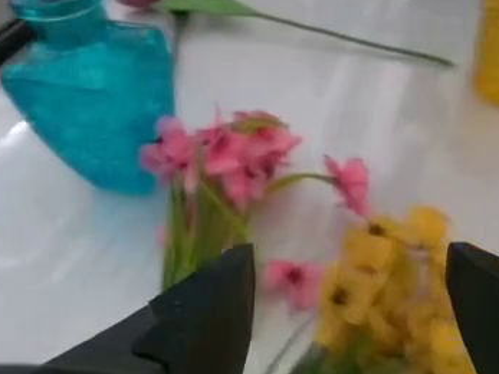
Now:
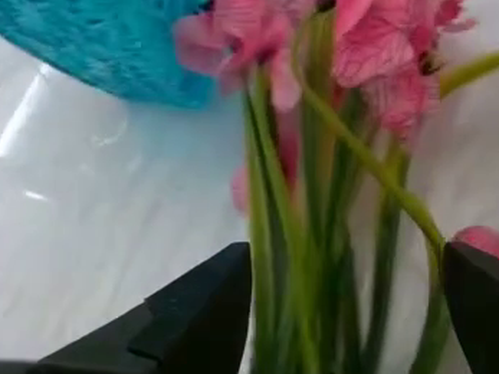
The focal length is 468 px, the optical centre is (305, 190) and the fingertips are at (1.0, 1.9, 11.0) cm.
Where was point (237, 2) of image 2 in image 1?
[173, 140]
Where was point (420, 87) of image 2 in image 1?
[252, 184]
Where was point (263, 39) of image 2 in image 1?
[183, 158]
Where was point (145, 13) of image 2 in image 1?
[128, 139]
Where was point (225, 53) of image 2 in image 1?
[163, 163]
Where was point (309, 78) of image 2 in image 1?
[204, 178]
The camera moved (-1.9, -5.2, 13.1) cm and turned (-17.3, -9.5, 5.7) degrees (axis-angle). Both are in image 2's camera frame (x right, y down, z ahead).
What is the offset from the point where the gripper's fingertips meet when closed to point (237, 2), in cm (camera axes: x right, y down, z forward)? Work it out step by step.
Match in image 1: (173, 140)
Lens distortion: small
Without the rotation = (173, 140) rotated by (17.3, 9.5, -5.7) degrees = (236, 3)
Shift in x = 236 − 237 = -1 px, too small to triangulate
Depth ≈ 12.4 cm
Right of the camera = (x − centre x) × depth / focal length = (237 − 305) × 12.4 / 468 = -1.8 cm
Down from the camera = (y − centre y) × depth / focal length = (2 − 190) × 12.4 / 468 = -5.0 cm
Offset = (right, down, depth) − fingertips = (-1.8, -5.0, 12.4) − (1.0, 1.9, 11.0) = (-2.8, -6.9, 1.4) cm
Would closing now pinch that exact spot? no
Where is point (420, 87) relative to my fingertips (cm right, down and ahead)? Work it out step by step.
Match in image 1: (252, 184)
Lens distortion: small
Without the rotation = (252, 184) rotated by (17.3, 9.5, -5.7) degrees = (322, 40)
Shift in x = 322 − 420 = -98 px
Pixels from centre = 322 − 305 = 17 px
Depth = (focal length × move right − pixels from centre × move ahead) / shift = (468 × (-1.9) − 17 × 13.1) / (-98) = (-889.2 − 222.7) / (-98) = -1111.9 / (-98) = 11.3 cm
Right of the camera = (x − centre x) × depth / focal length = (420 − 305) × 11.3 / 468 = 2.8 cm
Down from the camera = (y − centre y) × depth / focal length = (87 − 190) × 11.3 / 468 = -2.5 cm
Offset = (right, down, depth) − fingertips = (2.8, -2.5, 11.3) − (1.0, 1.9, 11.0) = (1.8, -4.4, 0.3) cm
Would closing now pinch that exact spot? no
